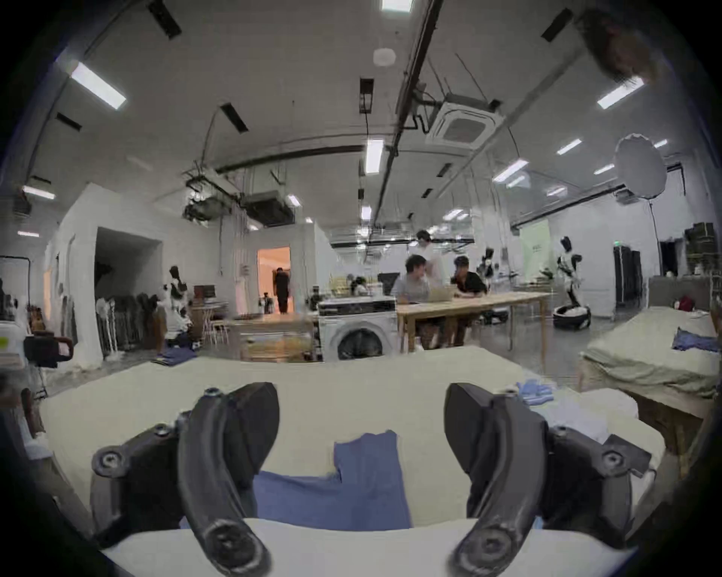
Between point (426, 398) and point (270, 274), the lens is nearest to point (426, 398).
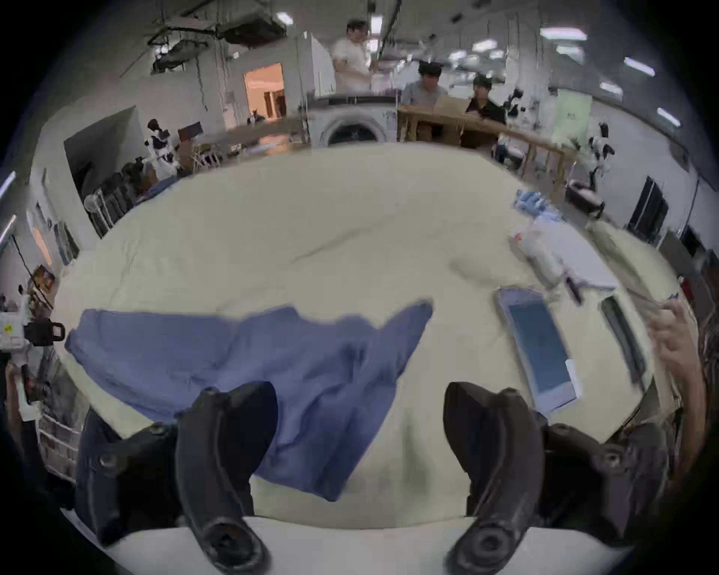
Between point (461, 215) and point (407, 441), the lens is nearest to point (407, 441).
